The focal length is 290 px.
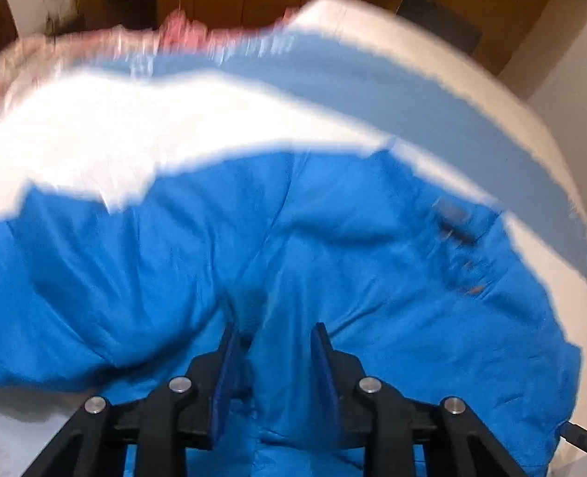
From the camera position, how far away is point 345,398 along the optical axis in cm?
7.3

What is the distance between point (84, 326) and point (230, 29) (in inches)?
84.75

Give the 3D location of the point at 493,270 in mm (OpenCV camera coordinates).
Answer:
(197, 26, 228)

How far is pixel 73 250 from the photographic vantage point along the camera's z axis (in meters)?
0.132

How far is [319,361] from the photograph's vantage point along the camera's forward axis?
0.311 ft

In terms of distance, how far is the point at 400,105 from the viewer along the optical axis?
35.4 centimetres

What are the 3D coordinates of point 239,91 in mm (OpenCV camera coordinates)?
(-57, -165, 285)

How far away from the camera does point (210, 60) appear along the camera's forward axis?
0.314 m

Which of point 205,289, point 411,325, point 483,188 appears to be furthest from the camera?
point 483,188

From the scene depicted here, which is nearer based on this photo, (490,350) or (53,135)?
(490,350)

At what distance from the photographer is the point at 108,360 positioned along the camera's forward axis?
11.2 centimetres

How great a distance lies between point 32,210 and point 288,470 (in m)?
0.233

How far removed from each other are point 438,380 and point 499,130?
0.567 metres

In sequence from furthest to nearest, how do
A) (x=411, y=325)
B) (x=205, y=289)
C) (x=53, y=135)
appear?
(x=53, y=135) > (x=411, y=325) > (x=205, y=289)

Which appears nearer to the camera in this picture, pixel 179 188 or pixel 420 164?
pixel 179 188

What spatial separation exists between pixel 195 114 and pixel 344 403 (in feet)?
0.924

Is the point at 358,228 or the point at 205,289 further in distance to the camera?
the point at 358,228

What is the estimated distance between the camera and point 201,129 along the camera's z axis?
0.827 feet

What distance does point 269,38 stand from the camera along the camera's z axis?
1.240 feet

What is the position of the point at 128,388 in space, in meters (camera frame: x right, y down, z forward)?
(-0.088, 0.079, 0.118)

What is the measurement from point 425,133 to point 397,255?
0.745ft

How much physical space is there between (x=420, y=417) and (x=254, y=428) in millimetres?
103

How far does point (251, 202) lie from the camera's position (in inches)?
7.46
